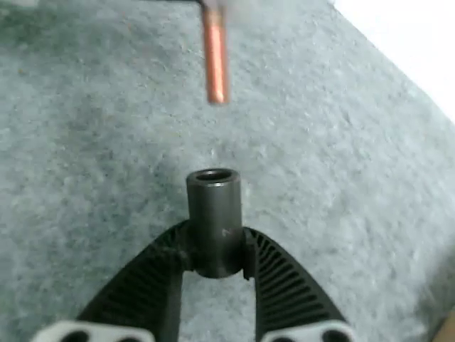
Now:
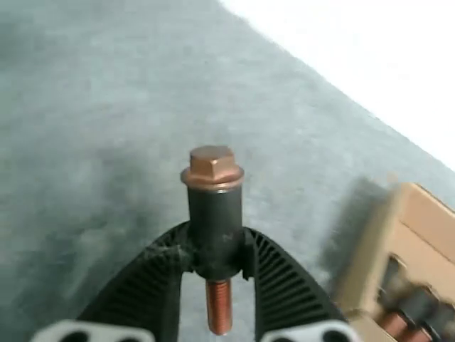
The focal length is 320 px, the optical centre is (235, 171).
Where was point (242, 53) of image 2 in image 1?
[360, 69]
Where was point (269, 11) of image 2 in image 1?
[396, 31]
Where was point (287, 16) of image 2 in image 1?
[415, 38]
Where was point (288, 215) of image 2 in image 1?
[386, 250]
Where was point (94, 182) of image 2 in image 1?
hidden
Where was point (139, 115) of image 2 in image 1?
[257, 118]
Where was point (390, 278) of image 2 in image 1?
out of view
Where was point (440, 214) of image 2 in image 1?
out of view
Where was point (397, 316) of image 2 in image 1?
out of view
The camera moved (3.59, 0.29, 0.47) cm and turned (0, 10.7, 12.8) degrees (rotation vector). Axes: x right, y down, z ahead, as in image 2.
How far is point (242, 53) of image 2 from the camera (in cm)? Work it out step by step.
Same point in image 1: (360, 69)
Lens distortion: small
Corrected for the turn = (360, 69) rotated by (0, -10.7, -12.8) degrees = (272, 56)
Shift in x = 272 - 242 = 30 px
Pixels from centre = 272 - 235 = 37 px
Depth = (focal length * move right - pixels from centre * move ahead) / shift = (320 * 3.59 - 37 * 0.47) / 30 = (1148.8 - 17.39) / 30 = 1131.41 / 30 = 37.7 cm
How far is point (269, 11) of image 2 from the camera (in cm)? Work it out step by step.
Same point in image 1: (396, 31)
Lens distortion: small
Corrected for the turn = (396, 31) rotated by (0, -10.7, -12.8) degrees = (295, 16)
Shift in x = 295 - 269 = 26 px
Pixels from centre = 295 - 235 = 60 px
Depth = (focal length * move right - pixels from centre * move ahead) / shift = (320 * 3.59 - 60 * 0.47) / 26 = (1148.8 - 28.2) / 26 = 1120.6 / 26 = 43.1 cm
